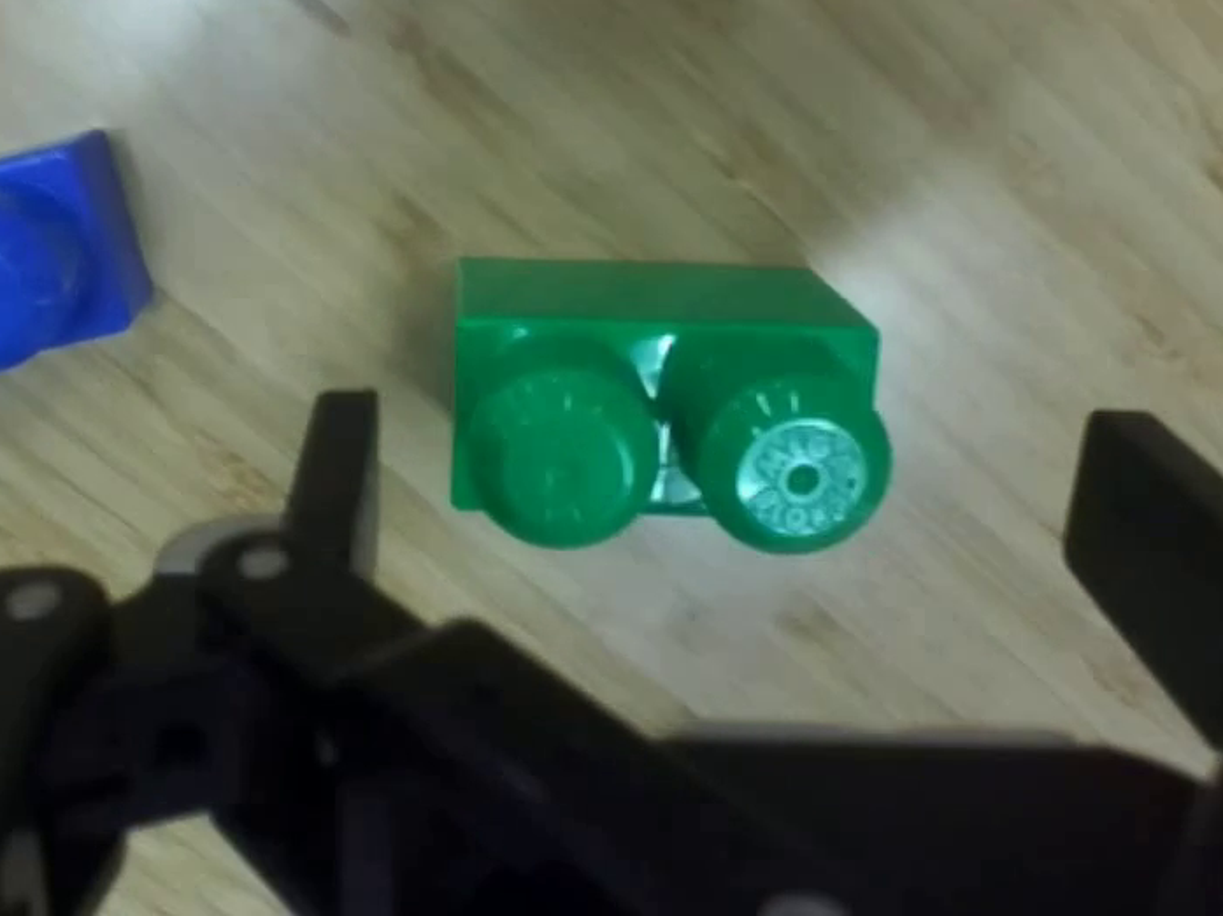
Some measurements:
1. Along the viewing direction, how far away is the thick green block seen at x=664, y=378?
The thick green block seen at x=664, y=378 sits about 7.2 inches away.
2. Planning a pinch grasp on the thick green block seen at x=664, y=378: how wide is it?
It measures about 2.2 inches.
